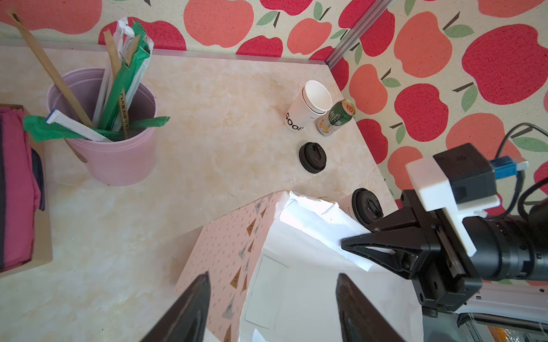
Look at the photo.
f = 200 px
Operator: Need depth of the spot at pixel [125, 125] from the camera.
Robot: Its depth is about 0.278 m.
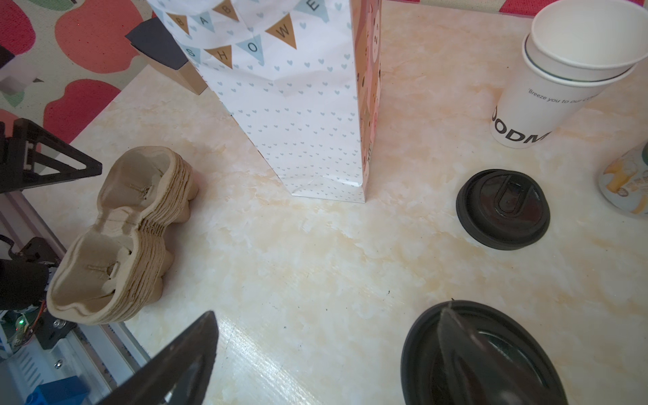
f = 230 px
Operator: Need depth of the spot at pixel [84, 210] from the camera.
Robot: Its depth is about 0.418 m.
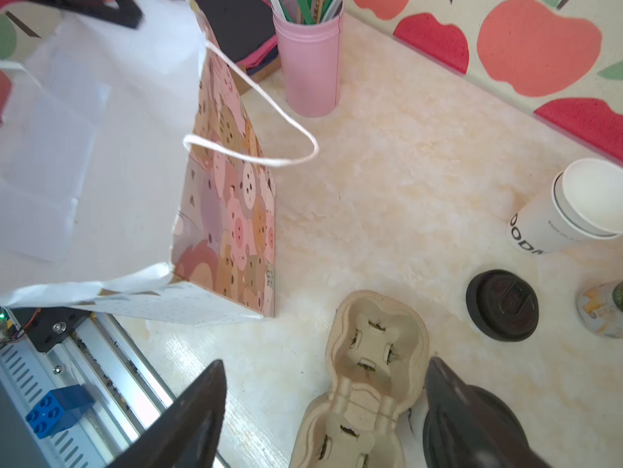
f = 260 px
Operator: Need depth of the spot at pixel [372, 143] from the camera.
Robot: Its depth is about 0.464 m.
